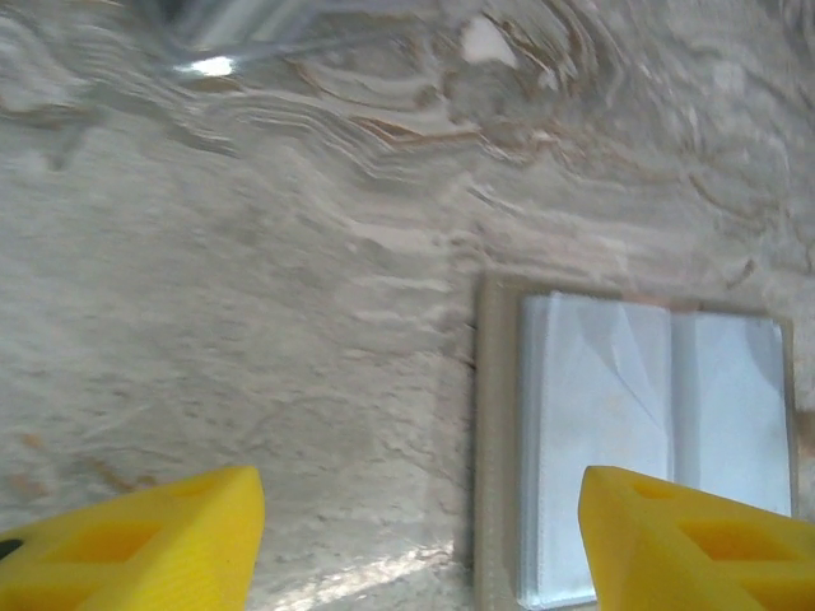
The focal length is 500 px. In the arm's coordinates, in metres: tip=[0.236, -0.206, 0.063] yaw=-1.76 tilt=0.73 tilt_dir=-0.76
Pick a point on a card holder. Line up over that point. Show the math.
Card holder: at (636, 432)
Going straight down, the gripper lands at: (342, 458)
Error right in the picture ≈ 0.104 m
Error up in the picture ≈ 0.004 m
Picture right, in the arm's axes = (cos(yaw), sin(yaw)) = (cos(-1.76), sin(-1.76)) = (-0.188, -0.982)
Picture up, in the arm's axes = (-sin(yaw), cos(yaw)) = (0.982, -0.188)
Move = error right * picture right + error up * picture up = 0.104 * (-0.188, -0.982) + 0.004 * (0.982, -0.188) = (-0.016, -0.103) m
New position = tip + move = (0.236, -0.206) + (-0.016, -0.103) = (0.220, -0.309) m
Length of the move = sqrt((-0.016)^2 + (-0.103)^2) = 0.104 m
Lined up before moving (within 0.02 m)? 0.104 >= 0.02, so no
